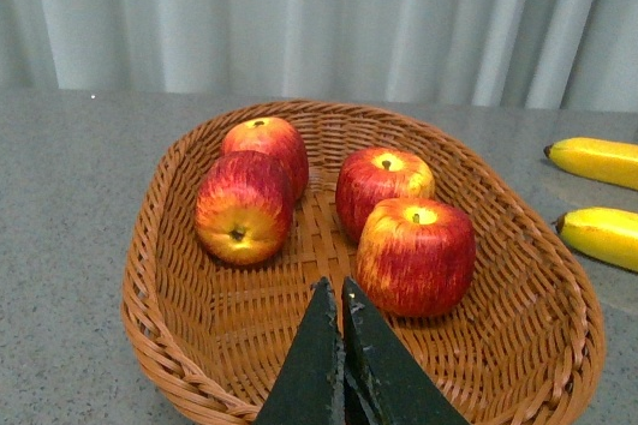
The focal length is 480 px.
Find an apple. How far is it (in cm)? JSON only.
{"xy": [416, 255], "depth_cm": 25.5}
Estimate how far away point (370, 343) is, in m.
0.08
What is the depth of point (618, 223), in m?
0.35
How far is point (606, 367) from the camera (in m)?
0.28
